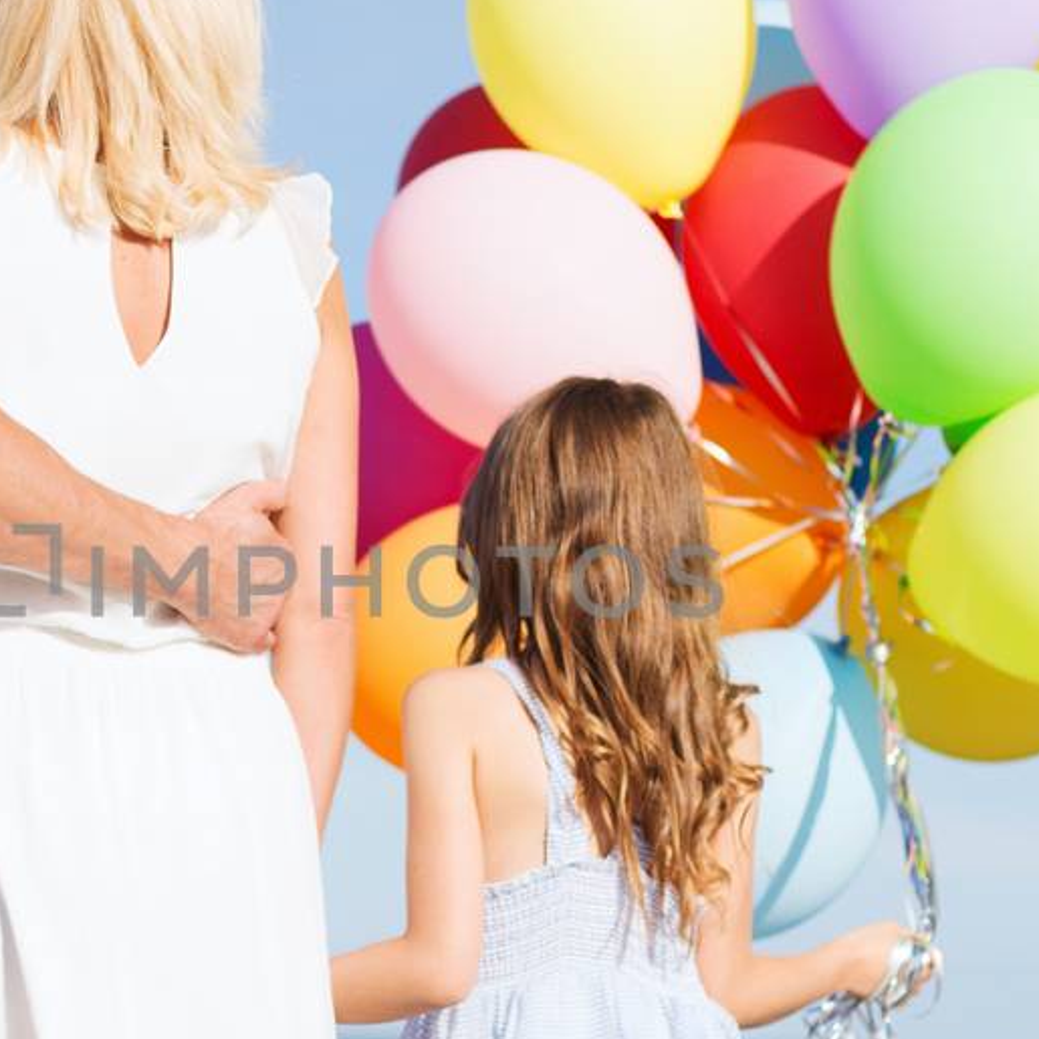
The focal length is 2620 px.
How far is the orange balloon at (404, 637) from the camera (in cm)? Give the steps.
Edges: (412, 520), (399, 767)
True size ≈ 37.1 cm
Size in the image = √((412 − 399)² + (767 − 520)²) = 247 px
Depth = focal length × true size / size in the image = 2620 × 37.1 / 247 = 393.5 cm
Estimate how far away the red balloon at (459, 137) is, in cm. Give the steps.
Edges: (397, 176), (516, 135)
True size ≈ 21.3 cm
Size in the image = √((516 − 397)² + (176 − 135)²) = 126 px
Depth = focal length × true size / size in the image = 2620 × 21.3 / 126 = 442.9 cm
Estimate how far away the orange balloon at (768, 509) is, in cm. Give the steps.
Edges: (731, 387), (767, 630)
True size ≈ 39.0 cm
Size in the image = √((767 − 731)² + (630 − 387)²) = 246 px
Depth = focal length × true size / size in the image = 2620 × 39.0 / 246 = 415.4 cm
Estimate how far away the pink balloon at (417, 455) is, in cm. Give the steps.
Edges: (358, 322), (362, 558)
True size ≈ 38.1 cm
Size in the image = √((362 − 358)² + (558 − 322)²) = 236 px
Depth = focal length × true size / size in the image = 2620 × 38.1 / 236 = 423.0 cm
